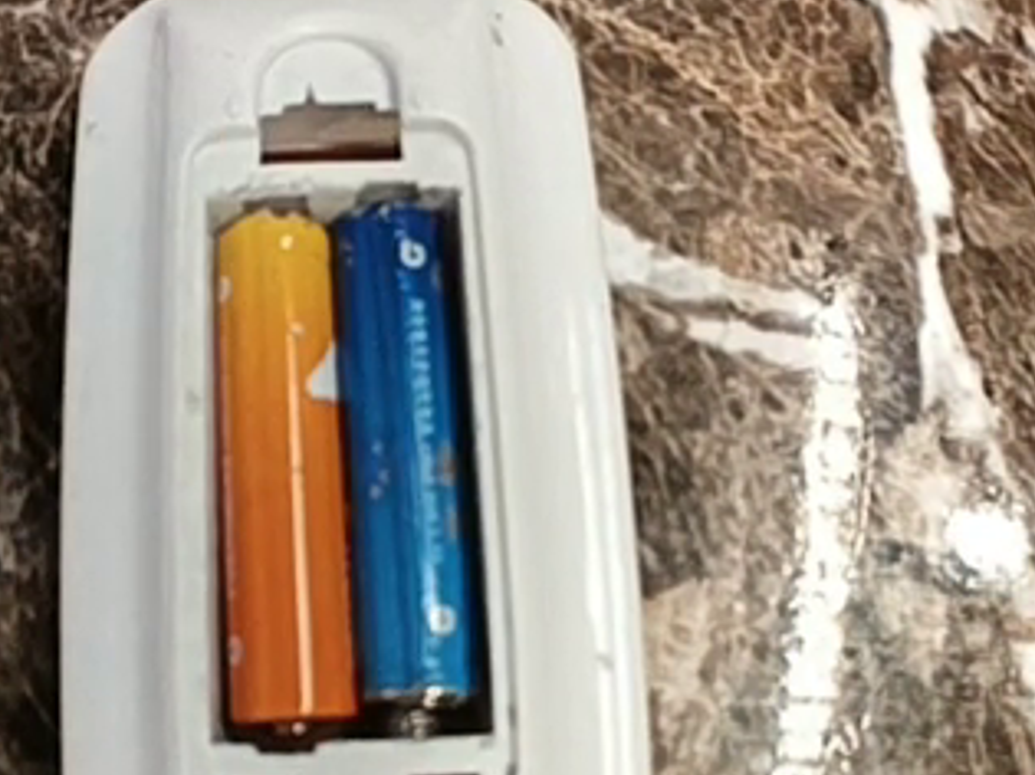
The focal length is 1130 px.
### In the picture, is moving to the orange battery at x=284, y=471 from the centre a move towards or away from the right edge?
away from

### To hold on to the orange battery at x=284, y=471 for as long as possible while panning, which way should the camera go, right or left?
left

